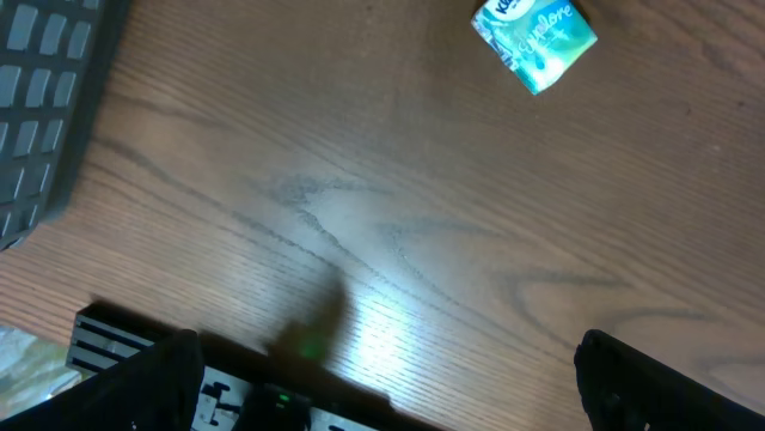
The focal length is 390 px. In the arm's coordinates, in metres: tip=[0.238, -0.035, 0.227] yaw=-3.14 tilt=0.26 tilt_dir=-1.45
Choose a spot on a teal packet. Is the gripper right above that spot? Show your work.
Teal packet: at (538, 34)
Spot straight below the gripper: (392, 199)
Offset right in the image ≈ 0.100 m
Offset up in the image ≈ 0.124 m
Image right, in the arm's axes = (cos(yaw), sin(yaw)) = (cos(-3.14), sin(-3.14)) = (-1.000, -0.002)
Image up, in the arm's axes = (-sin(yaw), cos(yaw)) = (0.002, -1.000)
Move = offset right · image right + offset up · image up = 0.100 · (-1.000, -0.002) + 0.124 · (0.002, -1.000) = (-0.100, -0.124) m
Target = tip + move = (0.238, -0.035) + (-0.100, -0.124) = (0.138, -0.159) m
Length of the move = √((-0.100)² + (-0.124)²) = 0.159 m
Lined up (within 0.02 m)? 0.159 ≥ 0.02, so no
